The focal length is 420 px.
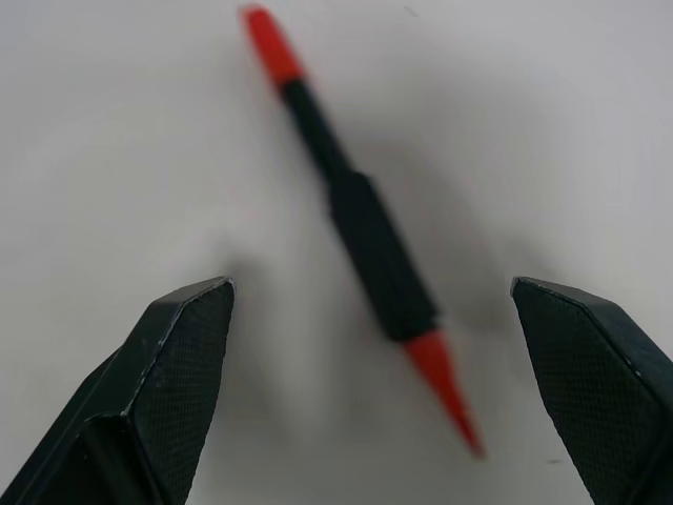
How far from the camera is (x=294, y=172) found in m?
0.115

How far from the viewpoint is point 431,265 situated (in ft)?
0.351

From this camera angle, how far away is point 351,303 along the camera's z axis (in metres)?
0.108

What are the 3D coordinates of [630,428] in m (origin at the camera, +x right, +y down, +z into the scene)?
(0.043, 0.026, 0.060)

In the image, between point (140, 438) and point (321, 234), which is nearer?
point (140, 438)

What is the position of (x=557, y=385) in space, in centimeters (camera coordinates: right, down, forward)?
(4.3, 2.6, 8.0)

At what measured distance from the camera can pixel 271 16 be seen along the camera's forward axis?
0.128 meters

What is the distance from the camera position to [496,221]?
0.113 m

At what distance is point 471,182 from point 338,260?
4.4 centimetres

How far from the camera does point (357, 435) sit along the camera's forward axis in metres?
0.097

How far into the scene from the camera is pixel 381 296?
0.103m

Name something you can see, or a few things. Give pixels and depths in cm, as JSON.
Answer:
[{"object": "red-capped marker", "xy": [363, 226], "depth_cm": 10.9}]

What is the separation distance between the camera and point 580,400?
0.072m

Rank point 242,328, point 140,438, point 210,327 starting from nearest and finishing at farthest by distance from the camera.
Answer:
point 140,438, point 210,327, point 242,328

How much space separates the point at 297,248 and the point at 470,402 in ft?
0.187

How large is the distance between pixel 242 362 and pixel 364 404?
0.103 feet

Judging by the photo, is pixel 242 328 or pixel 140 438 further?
pixel 242 328
